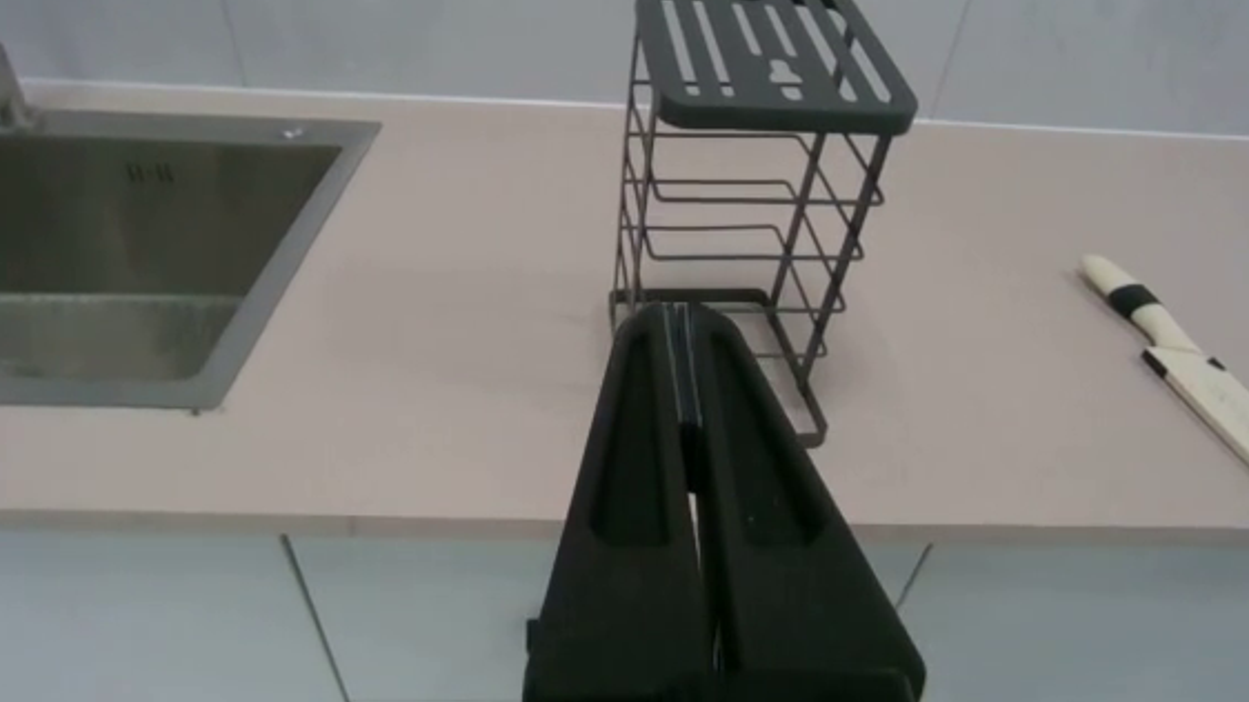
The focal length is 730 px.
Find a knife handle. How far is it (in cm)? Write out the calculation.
Position in the image: (1125, 294)
Edge pixels: (1082, 259), (1193, 352)
Size in the image = √((1193 − 1082)² + (352 − 259)²) = 145 px
Physical size ≈ 11.1 cm
Distance from the camera = focal length × physical size ÷ size in the image = 730 × 11.1 ÷ 145 = 55.9 cm
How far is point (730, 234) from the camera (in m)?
0.60
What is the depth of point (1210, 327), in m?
0.55
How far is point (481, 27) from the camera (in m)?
0.73
